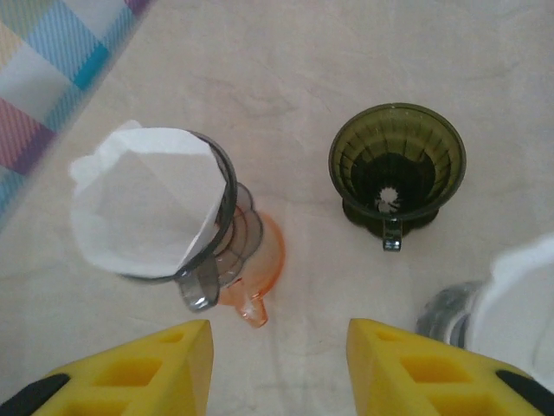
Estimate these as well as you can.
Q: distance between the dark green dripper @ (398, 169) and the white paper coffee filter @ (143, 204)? approx. 23.5 centimeters
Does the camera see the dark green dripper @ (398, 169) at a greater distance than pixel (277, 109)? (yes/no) no
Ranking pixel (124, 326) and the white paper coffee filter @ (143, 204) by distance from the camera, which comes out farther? pixel (124, 326)
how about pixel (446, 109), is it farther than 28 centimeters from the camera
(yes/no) yes
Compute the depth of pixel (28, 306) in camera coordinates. approx. 42.1 centimeters
